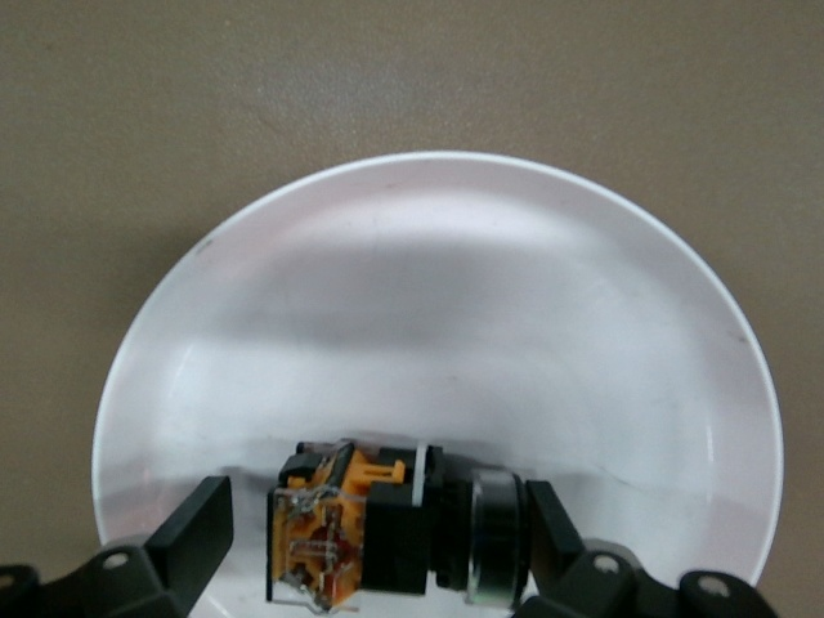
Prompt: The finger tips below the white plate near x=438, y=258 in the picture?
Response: Yes

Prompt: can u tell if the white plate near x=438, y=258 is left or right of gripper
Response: Right

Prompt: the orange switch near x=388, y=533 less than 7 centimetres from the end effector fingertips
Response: Yes

